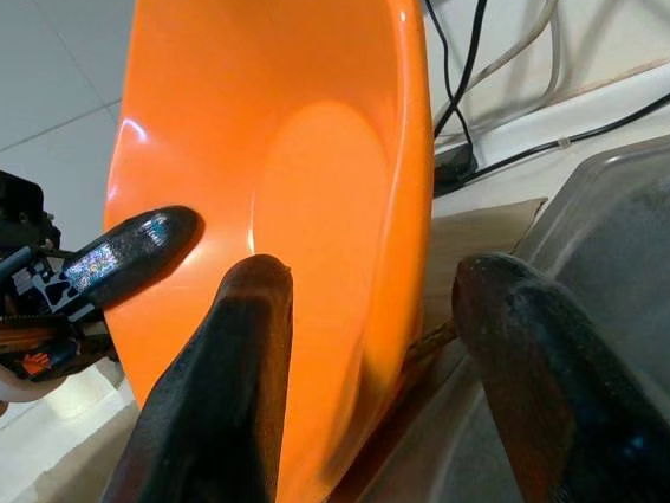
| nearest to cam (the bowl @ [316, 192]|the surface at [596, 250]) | bowl @ [316, 192] |
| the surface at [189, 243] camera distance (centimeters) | 23.4 |
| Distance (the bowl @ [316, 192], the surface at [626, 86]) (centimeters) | 35.1 |
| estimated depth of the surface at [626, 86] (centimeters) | 40.3 |
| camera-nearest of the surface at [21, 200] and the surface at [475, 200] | surface at [21, 200] |
